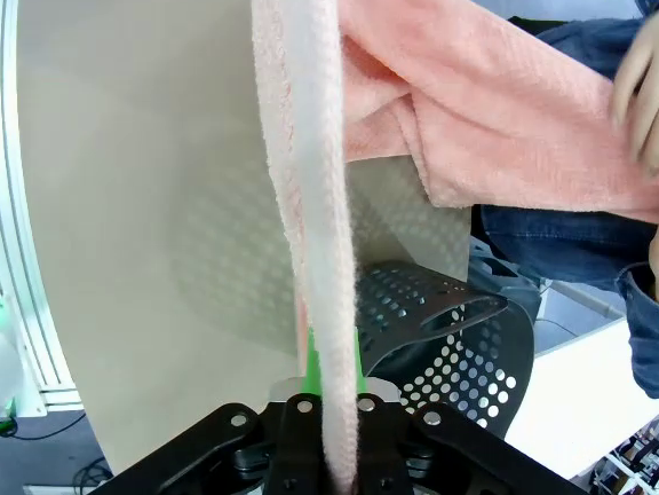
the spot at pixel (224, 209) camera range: 48.3 centimeters
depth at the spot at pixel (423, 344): 62.3 centimeters
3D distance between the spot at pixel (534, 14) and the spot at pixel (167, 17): 178.3 centimeters
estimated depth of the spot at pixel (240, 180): 48.0 centimeters
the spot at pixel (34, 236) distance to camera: 41.2 centimeters
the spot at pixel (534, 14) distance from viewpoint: 152.1 centimeters
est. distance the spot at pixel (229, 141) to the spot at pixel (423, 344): 41.2 centimeters
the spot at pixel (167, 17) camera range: 39.7 centimeters
